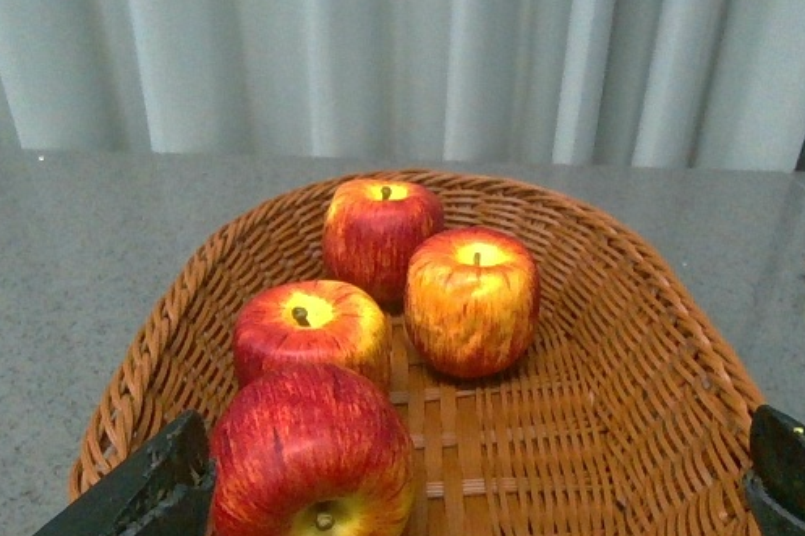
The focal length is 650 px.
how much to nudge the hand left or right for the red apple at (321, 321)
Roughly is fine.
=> 45 mm left
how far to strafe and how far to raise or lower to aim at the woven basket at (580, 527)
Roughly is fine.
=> 59 mm right, 140 mm down
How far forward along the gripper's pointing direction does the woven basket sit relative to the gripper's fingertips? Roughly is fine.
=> 93 mm
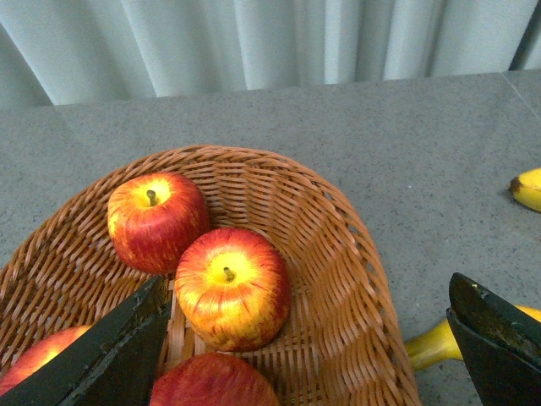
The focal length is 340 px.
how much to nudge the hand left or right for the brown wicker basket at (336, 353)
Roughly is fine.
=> 30 mm right
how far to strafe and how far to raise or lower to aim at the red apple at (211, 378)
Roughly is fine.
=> 36 mm left, 75 mm down
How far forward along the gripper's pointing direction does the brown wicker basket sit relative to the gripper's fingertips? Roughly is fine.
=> 48 mm
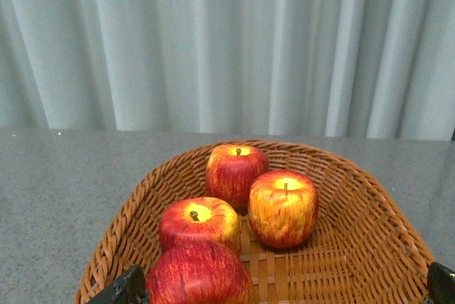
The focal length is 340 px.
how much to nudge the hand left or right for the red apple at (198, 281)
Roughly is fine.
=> 39 mm left
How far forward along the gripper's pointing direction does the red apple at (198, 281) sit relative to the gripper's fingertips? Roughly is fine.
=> 68 mm
